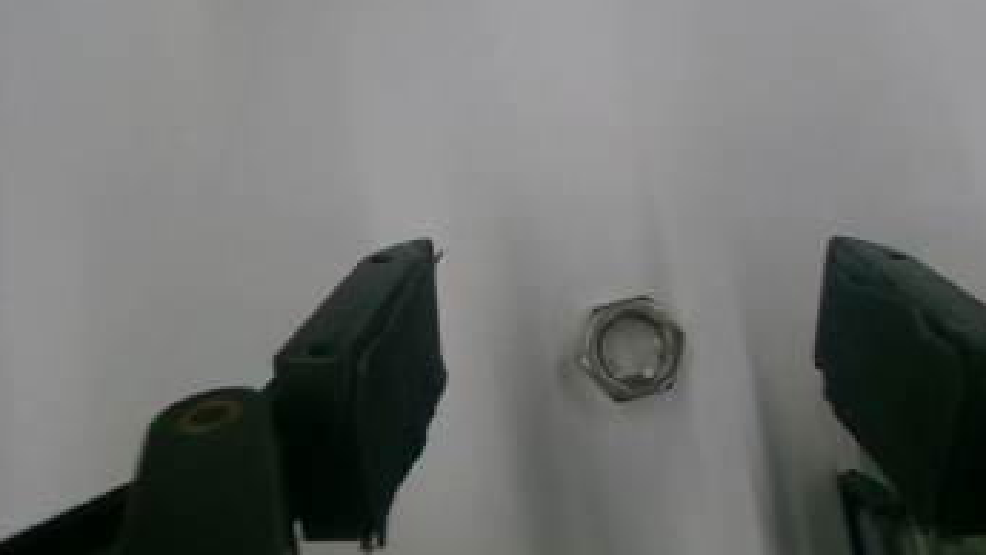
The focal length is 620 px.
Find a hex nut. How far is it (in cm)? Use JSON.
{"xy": [627, 384], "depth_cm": 12.9}
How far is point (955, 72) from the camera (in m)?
0.148
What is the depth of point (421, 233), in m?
0.140
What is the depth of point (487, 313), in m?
0.139
